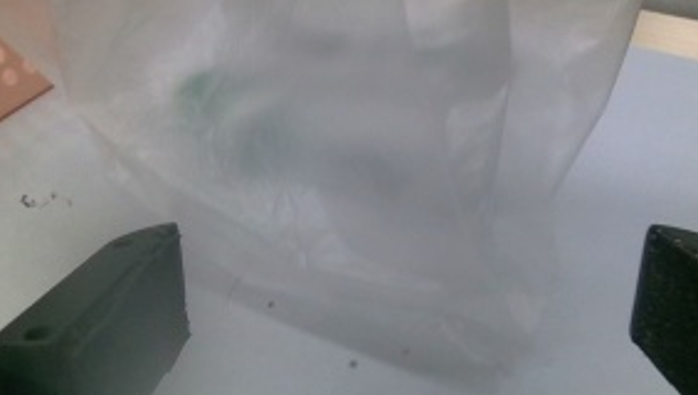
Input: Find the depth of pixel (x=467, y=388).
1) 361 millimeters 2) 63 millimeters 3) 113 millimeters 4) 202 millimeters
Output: 4
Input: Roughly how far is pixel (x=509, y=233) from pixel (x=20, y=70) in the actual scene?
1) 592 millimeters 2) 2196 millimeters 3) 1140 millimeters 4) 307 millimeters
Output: 4
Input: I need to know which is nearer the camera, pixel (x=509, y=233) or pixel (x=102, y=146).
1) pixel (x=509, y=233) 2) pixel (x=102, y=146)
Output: 1
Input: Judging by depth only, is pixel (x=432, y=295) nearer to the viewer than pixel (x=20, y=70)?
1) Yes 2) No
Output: 1
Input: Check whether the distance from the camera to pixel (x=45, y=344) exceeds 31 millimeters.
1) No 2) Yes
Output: 2
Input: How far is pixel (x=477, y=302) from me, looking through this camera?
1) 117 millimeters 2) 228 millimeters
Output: 2
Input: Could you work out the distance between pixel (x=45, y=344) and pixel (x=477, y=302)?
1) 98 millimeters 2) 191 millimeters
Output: 2
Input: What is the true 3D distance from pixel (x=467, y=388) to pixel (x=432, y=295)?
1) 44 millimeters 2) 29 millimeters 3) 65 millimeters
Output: 1
